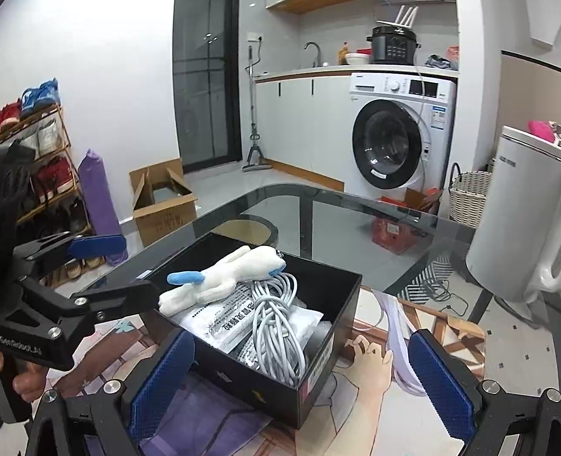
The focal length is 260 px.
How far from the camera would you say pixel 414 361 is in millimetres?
90

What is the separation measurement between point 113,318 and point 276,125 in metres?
2.236

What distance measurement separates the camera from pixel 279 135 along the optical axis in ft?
7.080

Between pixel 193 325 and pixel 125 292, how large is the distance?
85 millimetres

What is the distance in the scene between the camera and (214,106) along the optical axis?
2.126 meters

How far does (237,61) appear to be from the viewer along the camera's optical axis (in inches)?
79.26

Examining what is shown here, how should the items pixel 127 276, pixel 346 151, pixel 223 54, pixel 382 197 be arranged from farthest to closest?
1. pixel 223 54
2. pixel 346 151
3. pixel 382 197
4. pixel 127 276

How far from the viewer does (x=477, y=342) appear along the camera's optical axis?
0.202 metres

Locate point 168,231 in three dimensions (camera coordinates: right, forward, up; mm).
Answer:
(-594, 1300, -7)

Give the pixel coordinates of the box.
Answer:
(323, 369)

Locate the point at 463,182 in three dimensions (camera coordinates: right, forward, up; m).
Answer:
(0.787, 0.931, 0.224)

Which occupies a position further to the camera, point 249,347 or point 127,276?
point 127,276

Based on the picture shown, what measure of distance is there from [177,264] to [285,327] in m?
0.142

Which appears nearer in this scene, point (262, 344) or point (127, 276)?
point (262, 344)

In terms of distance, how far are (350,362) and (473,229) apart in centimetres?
42.9

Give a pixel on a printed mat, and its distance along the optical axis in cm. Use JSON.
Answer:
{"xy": [375, 454], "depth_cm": 12.9}

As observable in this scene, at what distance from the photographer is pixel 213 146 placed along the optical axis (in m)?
2.281

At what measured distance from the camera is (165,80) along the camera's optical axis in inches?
48.66

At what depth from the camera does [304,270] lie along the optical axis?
23.4 centimetres
